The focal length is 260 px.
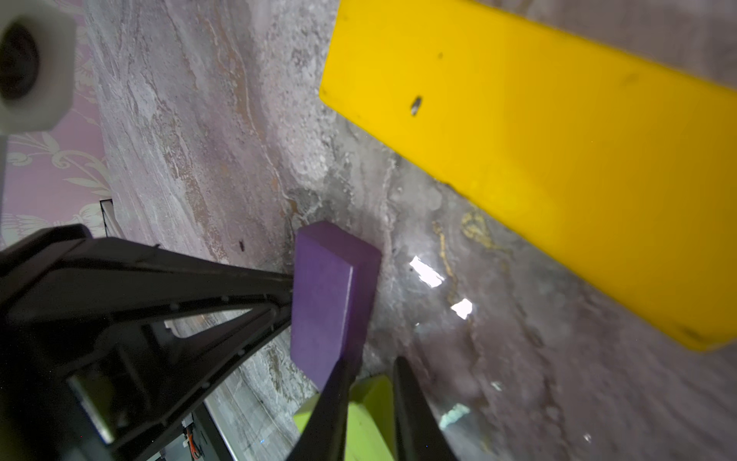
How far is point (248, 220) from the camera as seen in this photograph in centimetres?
14.2

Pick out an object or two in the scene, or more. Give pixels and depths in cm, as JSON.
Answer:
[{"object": "yellow block", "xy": [538, 140], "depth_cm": 4.5}, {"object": "lime block", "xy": [367, 423], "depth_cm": 9.4}]

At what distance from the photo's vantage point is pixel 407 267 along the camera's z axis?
3.36 inches

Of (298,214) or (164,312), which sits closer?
(164,312)

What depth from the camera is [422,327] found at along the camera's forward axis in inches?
3.41

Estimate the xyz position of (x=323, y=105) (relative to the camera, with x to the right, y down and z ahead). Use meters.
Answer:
(-0.016, -0.040, 0.092)

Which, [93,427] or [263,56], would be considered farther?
[263,56]

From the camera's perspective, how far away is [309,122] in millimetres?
98

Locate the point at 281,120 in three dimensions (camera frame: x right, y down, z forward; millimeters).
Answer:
(-36, -41, 107)

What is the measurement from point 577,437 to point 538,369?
17 millimetres

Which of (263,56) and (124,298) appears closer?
(124,298)

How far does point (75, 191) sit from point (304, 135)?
486 mm

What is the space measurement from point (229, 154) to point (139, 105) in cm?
14.0

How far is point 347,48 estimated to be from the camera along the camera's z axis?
6.3cm

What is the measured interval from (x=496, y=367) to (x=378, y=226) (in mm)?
52

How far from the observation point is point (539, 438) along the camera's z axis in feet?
0.23

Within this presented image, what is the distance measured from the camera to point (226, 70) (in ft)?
0.40

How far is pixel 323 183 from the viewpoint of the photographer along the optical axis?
0.10 meters
